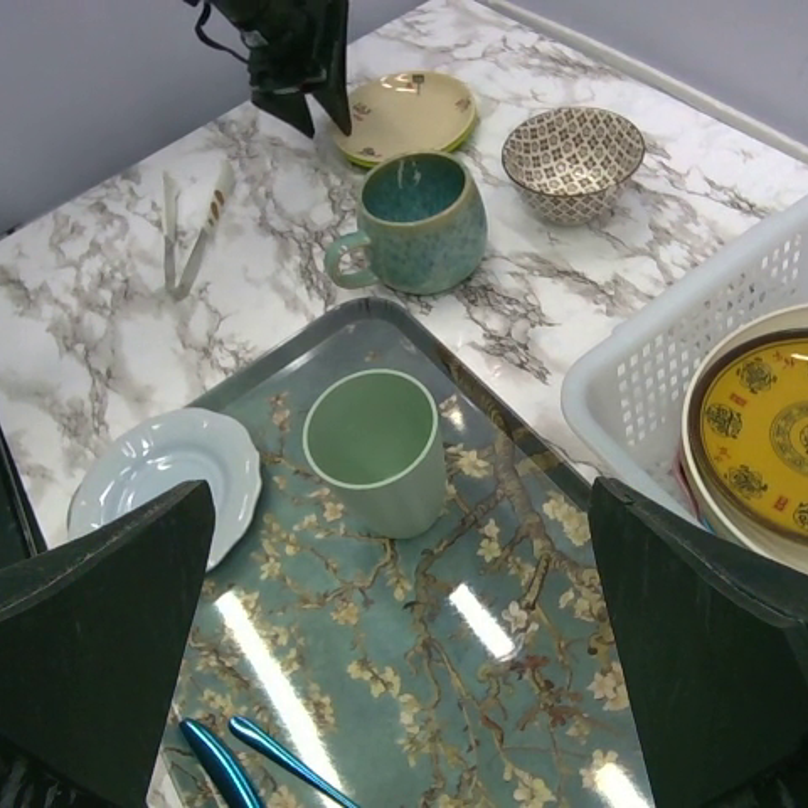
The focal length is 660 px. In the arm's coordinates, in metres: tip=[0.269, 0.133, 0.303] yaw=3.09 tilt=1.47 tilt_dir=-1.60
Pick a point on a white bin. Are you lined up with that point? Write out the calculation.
White bin: pixel (640, 396)
Going straight down, the gripper lands at: (487, 715)
Error right in the image ≈ 0.111 m
Error up in the image ≈ 0.173 m
Image right, in the arm's axes = (cos(yaw), sin(yaw)) = (cos(3.09), sin(3.09)) = (-0.999, 0.052)
Image up, in the arm's axes = (-sin(yaw), cos(yaw)) = (-0.052, -0.999)
Move = error right × image right + error up × image up = 0.111 × (-0.999, 0.052) + 0.173 × (-0.052, -0.999) = (-0.120, -0.167) m
Goal = tip + move = (0.269, 0.133) + (-0.120, -0.167) = (0.149, -0.034) m
Length of the move = √((-0.120)² + (-0.167)²) = 0.206 m
Lined up (within 0.02 m)? 0.206 ≥ 0.02, so no
